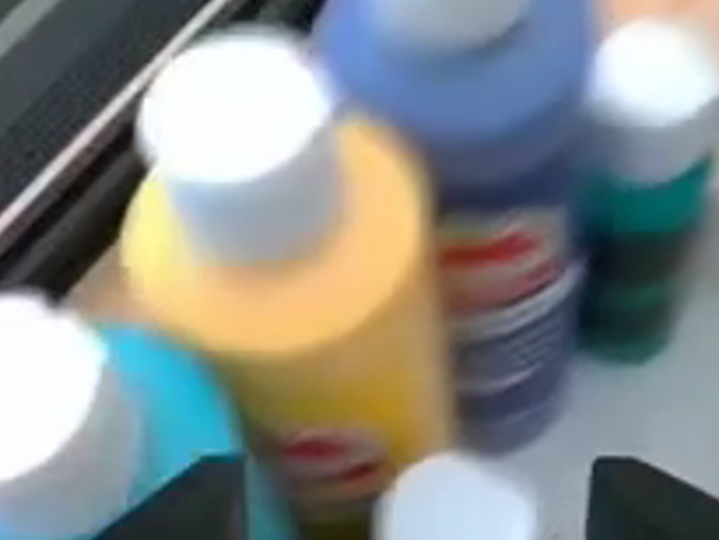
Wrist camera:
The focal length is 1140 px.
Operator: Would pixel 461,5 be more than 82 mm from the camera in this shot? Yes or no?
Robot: Yes.
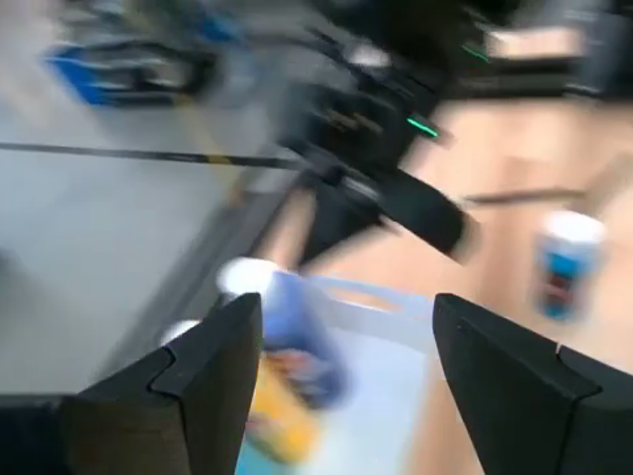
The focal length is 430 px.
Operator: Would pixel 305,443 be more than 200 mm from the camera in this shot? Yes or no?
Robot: Yes.
